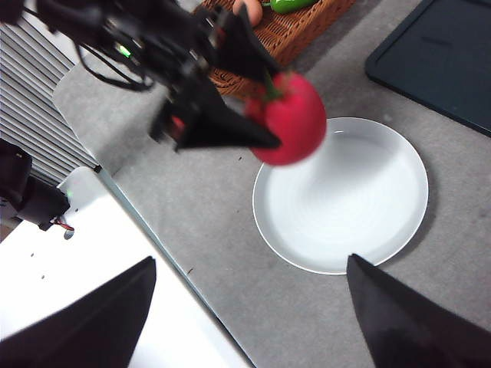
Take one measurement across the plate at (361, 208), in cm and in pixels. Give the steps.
Real size ≈ 18.3 cm
Edge pixels: (271, 248), (416, 150)
Size in the image = √((416 − 271)² + (248 − 150)²) = 175 px
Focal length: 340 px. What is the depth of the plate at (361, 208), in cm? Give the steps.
Distance from the camera = focal length × real size / size in the image = 340 × 18.3 / 175 = 35.6 cm
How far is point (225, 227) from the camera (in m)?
0.425
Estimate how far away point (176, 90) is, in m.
0.260
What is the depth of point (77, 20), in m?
0.240
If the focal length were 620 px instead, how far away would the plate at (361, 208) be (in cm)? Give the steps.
Distance from the camera = focal length × real size / size in the image = 620 × 18.3 / 175 = 64.8 cm
